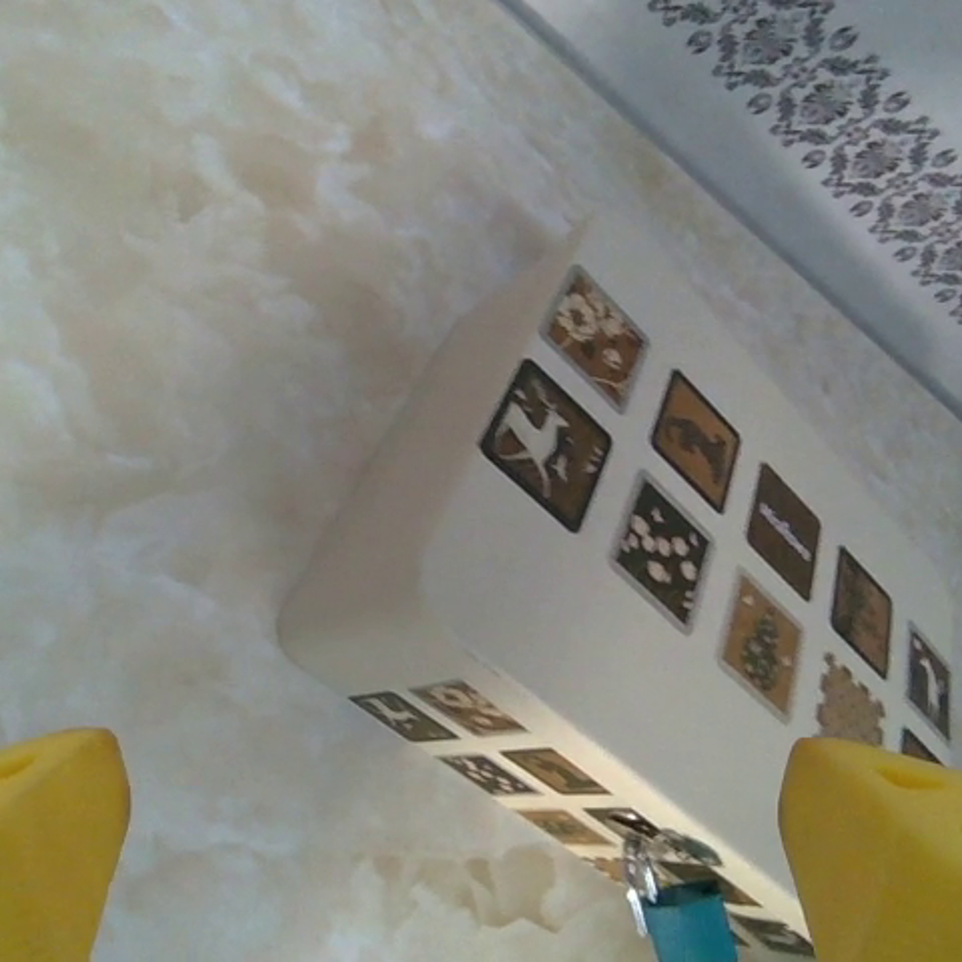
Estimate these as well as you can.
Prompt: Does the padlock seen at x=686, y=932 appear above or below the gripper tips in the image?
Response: In the image, the padlock seen at x=686, y=932 is below the gripper tips.

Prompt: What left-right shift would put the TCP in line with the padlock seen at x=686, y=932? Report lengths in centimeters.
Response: It comes to 7.3cm to the right.

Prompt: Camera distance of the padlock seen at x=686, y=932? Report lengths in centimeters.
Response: It's roughly 24.4cm from the lens.

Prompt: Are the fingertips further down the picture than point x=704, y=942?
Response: No.

